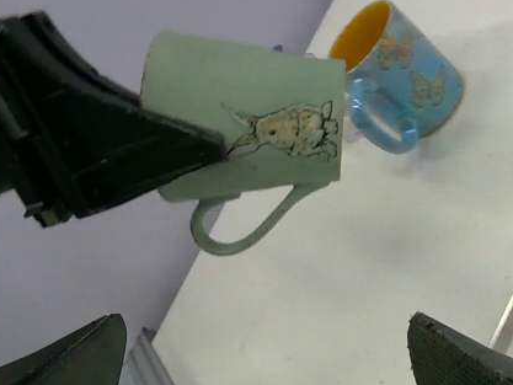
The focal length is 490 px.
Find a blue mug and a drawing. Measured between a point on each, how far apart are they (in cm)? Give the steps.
Blue mug: pixel (401, 78), depth ≈ 43.8 cm
Drawing: pixel (300, 129), depth ≈ 26.0 cm
Gap in the image plane ≈ 14.0 cm
Depth gap = 43.8 - 26.0 = 17.8 cm
Total distance = √(gap in the image plane² + depth gap²) = √(14.0² + 17.8²) = 22.6 cm
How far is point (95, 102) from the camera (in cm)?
22.6
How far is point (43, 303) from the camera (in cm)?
78.1
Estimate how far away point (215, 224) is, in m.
0.818
